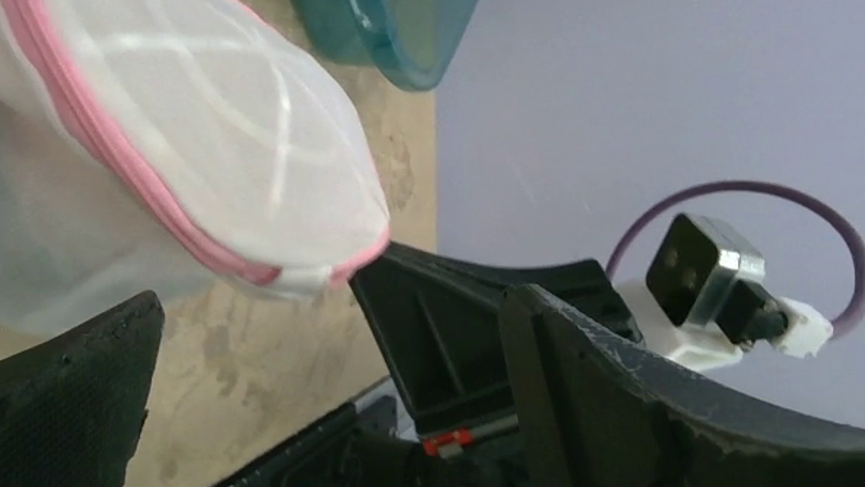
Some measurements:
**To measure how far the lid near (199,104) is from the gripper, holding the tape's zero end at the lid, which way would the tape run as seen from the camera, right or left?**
Right

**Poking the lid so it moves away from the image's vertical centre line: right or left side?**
Right

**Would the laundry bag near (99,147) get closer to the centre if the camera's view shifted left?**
Yes

